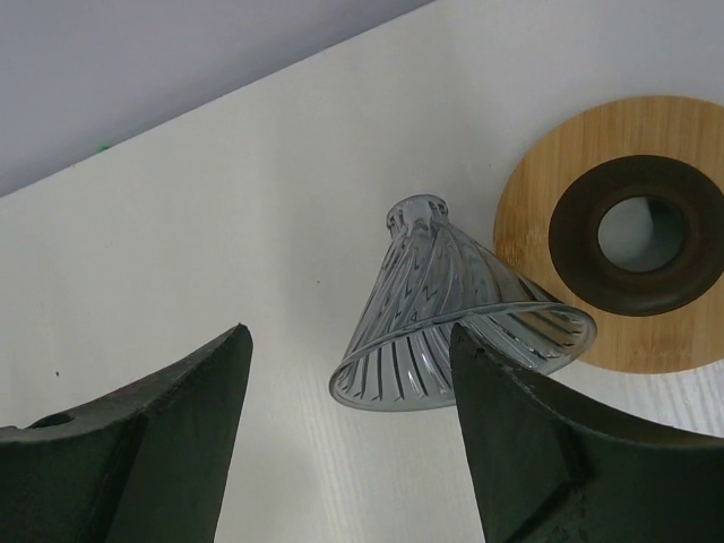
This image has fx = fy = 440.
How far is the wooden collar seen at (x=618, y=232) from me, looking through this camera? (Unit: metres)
0.201 metres

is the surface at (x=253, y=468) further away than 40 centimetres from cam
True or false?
False

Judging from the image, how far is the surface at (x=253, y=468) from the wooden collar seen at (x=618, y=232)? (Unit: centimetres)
25.1 centimetres

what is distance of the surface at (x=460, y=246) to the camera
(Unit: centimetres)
18.2 centimetres

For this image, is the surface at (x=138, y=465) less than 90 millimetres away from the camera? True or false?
True

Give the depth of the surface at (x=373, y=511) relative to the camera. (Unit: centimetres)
25.2 centimetres

